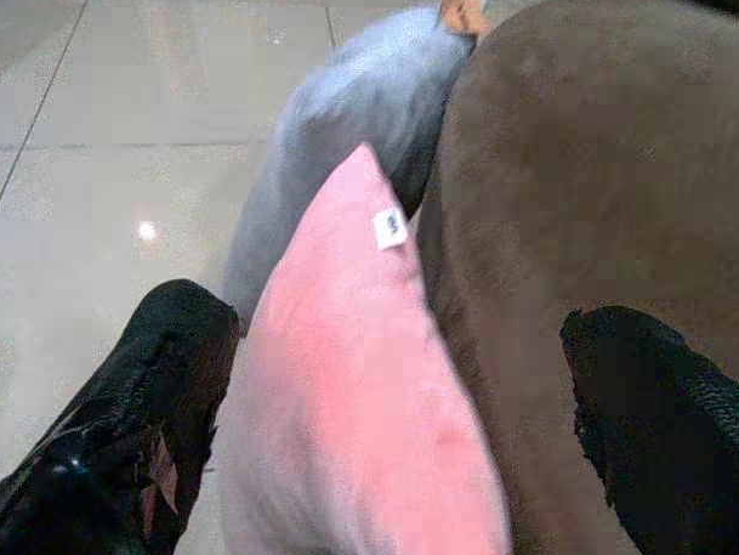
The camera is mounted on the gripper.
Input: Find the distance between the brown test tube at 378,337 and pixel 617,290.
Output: not visible
Input: Where in the image do you see the pink pillow, and how far from the camera (in centimetres)?
Output: 351,388, 23.1 cm
Input: i need the depth for pixel 471,141
Output: 30.8 cm
Input: How much distance lies between pixel 663,426 and pixel 700,306, point to point?
Output: 17.0 cm
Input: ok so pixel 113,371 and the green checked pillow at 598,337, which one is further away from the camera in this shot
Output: not in the image
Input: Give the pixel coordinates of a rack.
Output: no rack in this image
